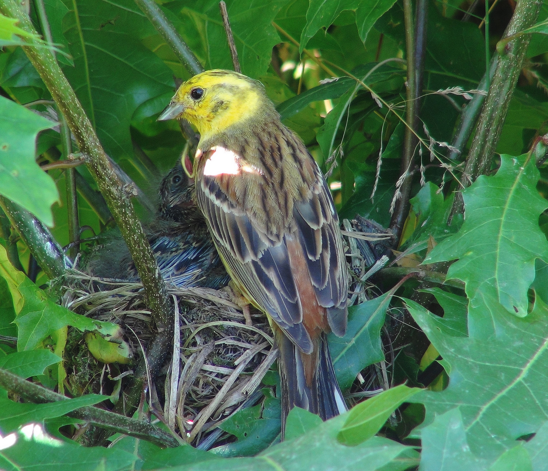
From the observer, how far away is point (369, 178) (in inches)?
124

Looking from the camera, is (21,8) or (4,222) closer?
(21,8)

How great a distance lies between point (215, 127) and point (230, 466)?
2467 mm

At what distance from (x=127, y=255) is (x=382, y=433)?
5.69 ft

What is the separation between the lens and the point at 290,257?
8.77 feet

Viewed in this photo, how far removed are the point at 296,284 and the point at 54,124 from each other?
5.19 feet

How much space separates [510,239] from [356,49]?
2.27 meters

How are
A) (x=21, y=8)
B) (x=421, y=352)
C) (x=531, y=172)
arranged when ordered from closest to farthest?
(x=21, y=8), (x=531, y=172), (x=421, y=352)

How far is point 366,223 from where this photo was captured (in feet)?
10.3

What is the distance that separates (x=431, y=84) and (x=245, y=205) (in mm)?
1364

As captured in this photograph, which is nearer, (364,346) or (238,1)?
(364,346)

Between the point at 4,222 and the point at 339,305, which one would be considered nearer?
the point at 339,305

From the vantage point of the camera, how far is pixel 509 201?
229cm

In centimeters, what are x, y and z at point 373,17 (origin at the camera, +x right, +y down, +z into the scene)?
(46, -101, 264)

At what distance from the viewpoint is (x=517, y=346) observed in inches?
78.0

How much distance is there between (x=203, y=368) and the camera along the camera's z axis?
8.74ft

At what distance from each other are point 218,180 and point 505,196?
1.44 metres

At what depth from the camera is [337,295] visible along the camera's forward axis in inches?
101

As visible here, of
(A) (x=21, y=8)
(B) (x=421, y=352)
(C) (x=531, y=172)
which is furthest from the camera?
(B) (x=421, y=352)

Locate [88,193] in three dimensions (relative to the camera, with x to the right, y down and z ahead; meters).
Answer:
(-1.09, -0.25, 3.37)

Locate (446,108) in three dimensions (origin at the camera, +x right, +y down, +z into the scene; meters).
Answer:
(0.99, -0.72, 3.27)

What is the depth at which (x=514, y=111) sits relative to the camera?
332cm

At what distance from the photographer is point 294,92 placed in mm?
4121
